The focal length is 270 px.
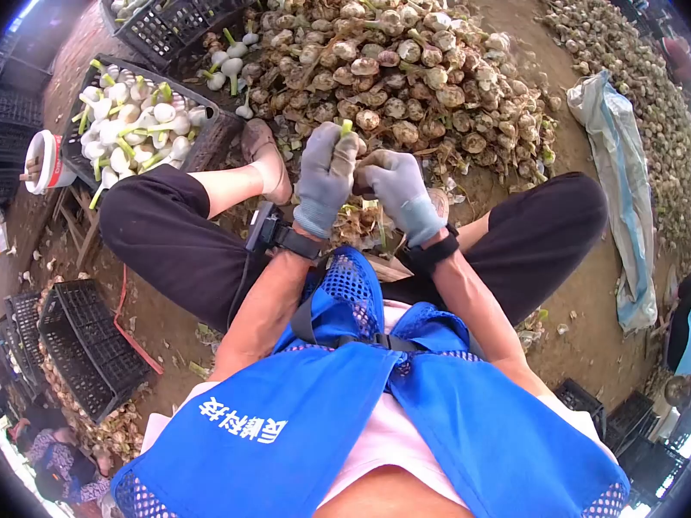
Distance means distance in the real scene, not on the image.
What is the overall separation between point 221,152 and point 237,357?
56.4 centimetres

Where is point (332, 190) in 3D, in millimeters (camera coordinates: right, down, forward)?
(-14, -74, 284)

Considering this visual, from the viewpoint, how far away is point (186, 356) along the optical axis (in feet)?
2.27

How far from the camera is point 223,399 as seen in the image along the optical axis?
0.18 meters

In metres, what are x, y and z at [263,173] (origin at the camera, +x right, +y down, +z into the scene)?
(-0.176, -0.182, 0.535)

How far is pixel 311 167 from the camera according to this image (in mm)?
284

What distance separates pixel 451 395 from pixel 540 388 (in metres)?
0.12

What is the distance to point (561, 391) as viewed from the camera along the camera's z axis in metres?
0.62

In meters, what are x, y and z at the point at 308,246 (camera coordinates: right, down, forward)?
(-0.042, -0.015, 0.305)

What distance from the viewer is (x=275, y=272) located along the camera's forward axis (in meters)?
0.31

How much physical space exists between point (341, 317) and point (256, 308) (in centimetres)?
10.2

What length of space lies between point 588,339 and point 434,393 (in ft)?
3.21

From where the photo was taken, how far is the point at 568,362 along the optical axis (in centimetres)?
65.0

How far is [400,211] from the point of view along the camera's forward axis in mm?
288

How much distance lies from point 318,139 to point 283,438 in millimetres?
291

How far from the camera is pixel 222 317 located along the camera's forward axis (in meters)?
0.34

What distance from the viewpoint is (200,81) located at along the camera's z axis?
0.55m
